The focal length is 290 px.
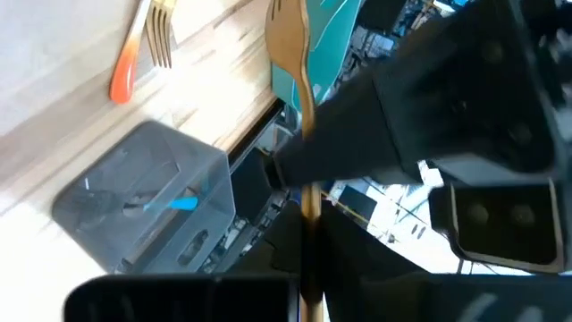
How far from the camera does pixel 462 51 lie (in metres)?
0.09

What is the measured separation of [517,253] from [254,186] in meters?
2.28

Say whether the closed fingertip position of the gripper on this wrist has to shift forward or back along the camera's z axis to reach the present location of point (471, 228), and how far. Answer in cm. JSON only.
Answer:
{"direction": "forward", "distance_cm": 3.8}

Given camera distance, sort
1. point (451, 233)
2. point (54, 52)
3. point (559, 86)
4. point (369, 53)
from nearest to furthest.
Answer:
point (559, 86)
point (451, 233)
point (54, 52)
point (369, 53)

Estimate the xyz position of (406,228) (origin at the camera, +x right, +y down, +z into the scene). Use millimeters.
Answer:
(1418, 762, 3362)

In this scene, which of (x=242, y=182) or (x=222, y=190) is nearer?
(x=222, y=190)

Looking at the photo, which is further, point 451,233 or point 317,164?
point 451,233

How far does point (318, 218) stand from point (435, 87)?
57 millimetres

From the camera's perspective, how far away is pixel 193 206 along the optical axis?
16.45 inches

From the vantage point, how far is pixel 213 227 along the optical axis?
1.360 ft

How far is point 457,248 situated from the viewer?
0.505 ft

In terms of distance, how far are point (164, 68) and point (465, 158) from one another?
0.844 feet

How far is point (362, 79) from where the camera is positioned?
0.300 ft

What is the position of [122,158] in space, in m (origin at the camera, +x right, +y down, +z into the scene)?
(-0.142, -0.004, 0.254)

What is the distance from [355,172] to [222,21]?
277mm

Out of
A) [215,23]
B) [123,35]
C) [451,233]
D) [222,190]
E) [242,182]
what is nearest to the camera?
[451,233]

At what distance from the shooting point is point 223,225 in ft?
1.36

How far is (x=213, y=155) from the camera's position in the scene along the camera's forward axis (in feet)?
0.87

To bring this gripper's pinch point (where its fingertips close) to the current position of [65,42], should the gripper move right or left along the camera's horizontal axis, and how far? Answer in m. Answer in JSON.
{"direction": "left", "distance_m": 0.147}

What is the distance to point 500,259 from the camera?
5.37 inches

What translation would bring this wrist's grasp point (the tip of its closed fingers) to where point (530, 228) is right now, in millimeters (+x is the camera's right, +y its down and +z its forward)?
(98, 10, 17)

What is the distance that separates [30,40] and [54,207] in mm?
134

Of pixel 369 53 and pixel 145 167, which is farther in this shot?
pixel 369 53

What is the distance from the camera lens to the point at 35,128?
19.0 cm

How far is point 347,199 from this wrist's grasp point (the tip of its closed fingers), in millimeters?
3230

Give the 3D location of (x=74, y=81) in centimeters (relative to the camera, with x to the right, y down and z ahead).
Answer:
(-14.4, -5.6, 19.8)

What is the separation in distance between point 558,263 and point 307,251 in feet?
0.37
